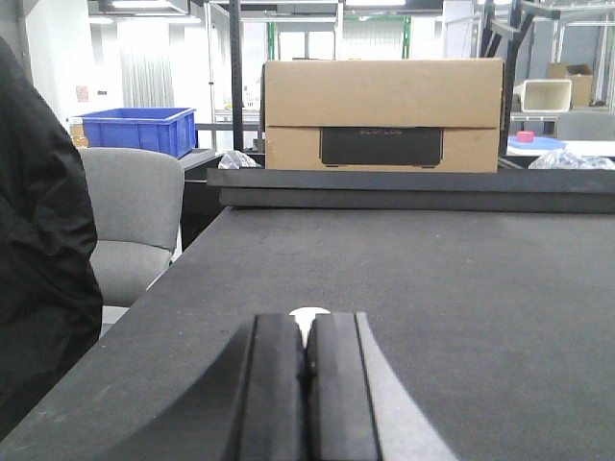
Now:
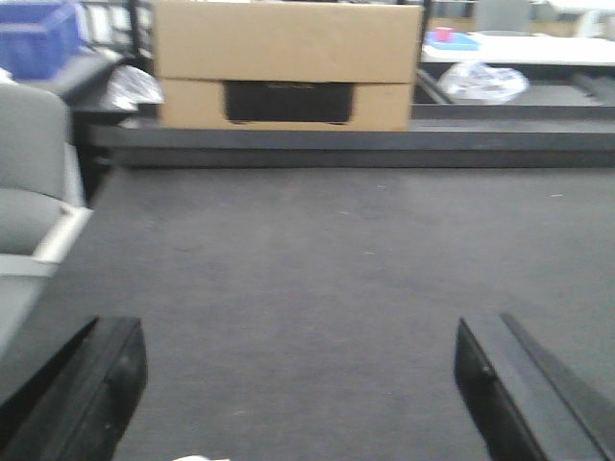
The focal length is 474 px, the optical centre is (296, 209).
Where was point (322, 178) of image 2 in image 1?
[413, 215]
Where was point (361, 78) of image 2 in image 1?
[448, 123]
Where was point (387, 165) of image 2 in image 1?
[479, 208]
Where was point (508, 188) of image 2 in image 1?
[613, 225]
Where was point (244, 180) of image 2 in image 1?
[338, 216]
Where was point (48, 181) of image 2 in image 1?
[162, 235]
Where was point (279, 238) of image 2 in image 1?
[375, 249]
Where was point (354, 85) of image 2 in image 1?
[441, 130]
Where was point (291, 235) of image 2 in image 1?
[387, 248]
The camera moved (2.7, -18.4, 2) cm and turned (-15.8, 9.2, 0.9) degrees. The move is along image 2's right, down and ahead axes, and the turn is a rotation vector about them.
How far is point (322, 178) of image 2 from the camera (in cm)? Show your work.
Same point in image 1: (413, 215)
Lens distortion: small
Corrected for the turn = (413, 215) rotated by (15.8, -9.2, -0.9) degrees = (336, 81)
Parallax in y = 81 − 178 = -97 px
Pixels from centre = 81 − 209 = -128 px
Depth = (focal length × move down − pixels from centre × move ahead) ÷ parallax = (474 × (-18.4) − (-128) × 2) ÷ (-97) = (-8721.6 − (-256)) ÷ (-97) = -8465.6 ÷ (-97) = 87.3 cm
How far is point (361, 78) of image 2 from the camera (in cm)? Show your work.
Same point in image 1: (448, 123)
Lens distortion: small
Corrected for the turn = (448, 123) rotated by (15.8, -9.2, -0.9) degrees = (375, -19)
Parallax in y = -19 − 78 = -97 px
Pixels from centre = -19 − 209 = -228 px
Depth = (focal length × move down − pixels from centre × move ahead) ÷ parallax = (474 × (-18.4) − (-228) × 2) ÷ (-97) = (-8721.6 − (-456)) ÷ (-97) = -8265.6 ÷ (-97) = 85.2 cm
